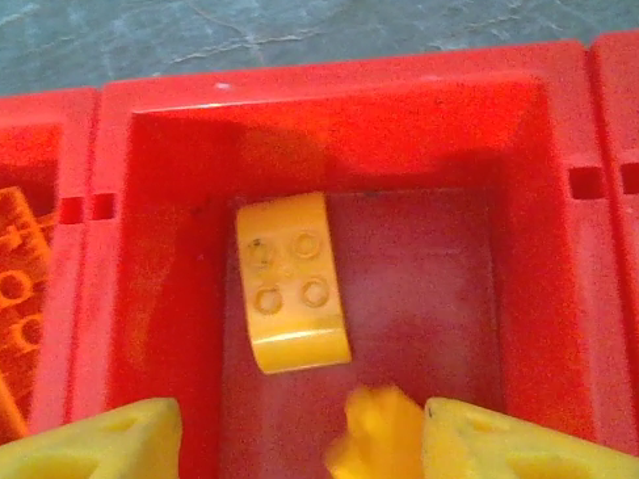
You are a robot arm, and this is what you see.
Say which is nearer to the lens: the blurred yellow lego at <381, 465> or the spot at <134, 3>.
the blurred yellow lego at <381, 465>
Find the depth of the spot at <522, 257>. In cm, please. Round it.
approx. 14 cm
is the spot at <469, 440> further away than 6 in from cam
no
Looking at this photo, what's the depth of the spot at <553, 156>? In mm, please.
approx. 115 mm
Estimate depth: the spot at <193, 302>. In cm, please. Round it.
approx. 16 cm
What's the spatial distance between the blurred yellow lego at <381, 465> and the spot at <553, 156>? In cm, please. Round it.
approx. 9 cm
